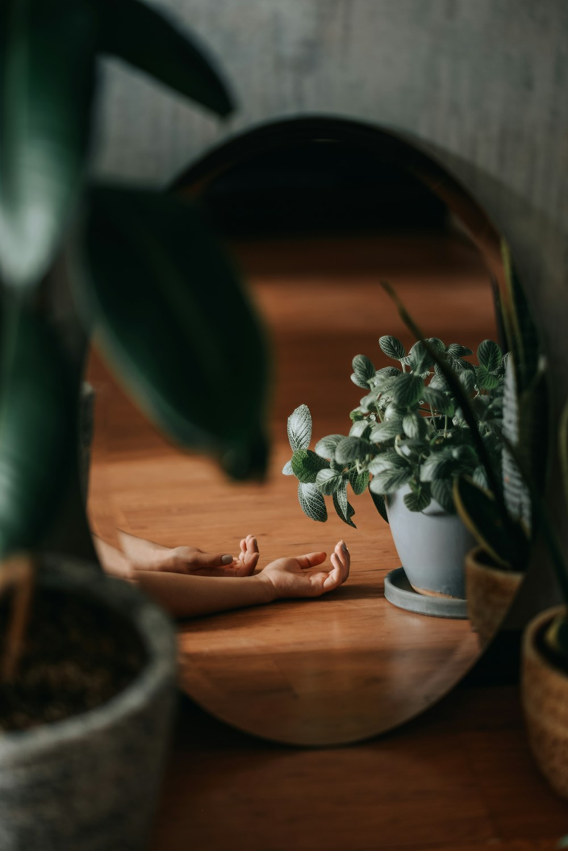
1. Looking at the rubber plant leaf at column 174, row 322, how wide is it? Reply in plain English.
93 millimeters or so.
2. What's the depth to the rubber plant leaf at column 174, row 322? Reply in plain English.
Depth: 790 millimeters.
3. Work out how far the potted plant at column 508, row 501 is from the rubber plant leaf at column 174, row 322. Reply in plain English.
Somewhere around 444 millimeters.
4. Determine the length of the potted plant at column 508, row 501. Reply in plain English.
338 millimeters or so.
5. Say the depth of the potted plant at column 508, row 501. Reply in plain English.
Estimated at 1124 millimeters.
